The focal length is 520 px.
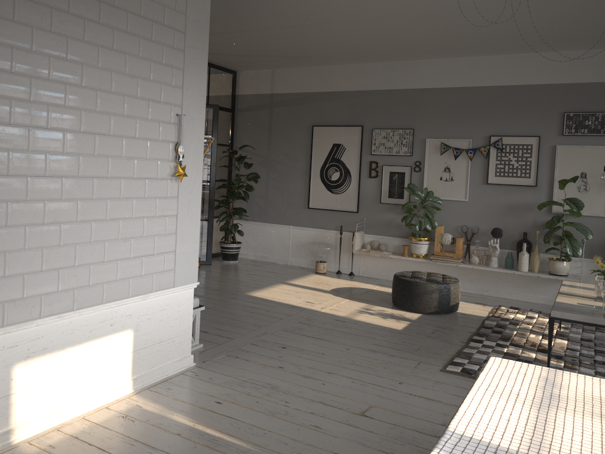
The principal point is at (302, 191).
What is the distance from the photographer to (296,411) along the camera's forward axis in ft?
10.1

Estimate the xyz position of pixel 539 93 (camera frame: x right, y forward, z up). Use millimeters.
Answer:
(2850, 6281, 1172)

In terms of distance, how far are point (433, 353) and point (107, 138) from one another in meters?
2.99

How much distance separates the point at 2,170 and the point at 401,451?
2398 mm

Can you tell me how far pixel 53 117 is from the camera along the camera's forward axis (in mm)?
2634

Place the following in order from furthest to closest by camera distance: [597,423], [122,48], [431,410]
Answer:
1. [431,410]
2. [122,48]
3. [597,423]

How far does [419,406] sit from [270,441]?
3.41 ft

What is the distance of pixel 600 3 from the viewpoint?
4.51 meters

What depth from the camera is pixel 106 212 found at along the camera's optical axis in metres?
2.96

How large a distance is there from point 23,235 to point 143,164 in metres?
0.84

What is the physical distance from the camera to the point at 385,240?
23.8 feet

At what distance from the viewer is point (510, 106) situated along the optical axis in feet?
21.1

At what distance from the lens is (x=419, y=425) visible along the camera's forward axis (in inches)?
117

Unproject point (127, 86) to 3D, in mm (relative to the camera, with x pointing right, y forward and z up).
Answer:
(-1015, 3029, 609)

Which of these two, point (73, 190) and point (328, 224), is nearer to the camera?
point (73, 190)

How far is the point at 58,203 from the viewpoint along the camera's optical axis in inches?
106

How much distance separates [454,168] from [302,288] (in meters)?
2.48

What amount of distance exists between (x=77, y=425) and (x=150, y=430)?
0.40m

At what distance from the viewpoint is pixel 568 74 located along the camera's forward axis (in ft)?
20.1

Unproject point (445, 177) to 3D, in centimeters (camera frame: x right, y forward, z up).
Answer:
(186, 681, 18)

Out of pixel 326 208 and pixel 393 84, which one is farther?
pixel 326 208

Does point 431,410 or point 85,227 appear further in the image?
point 431,410

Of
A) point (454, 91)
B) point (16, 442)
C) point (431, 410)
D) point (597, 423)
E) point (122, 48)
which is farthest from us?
point (454, 91)
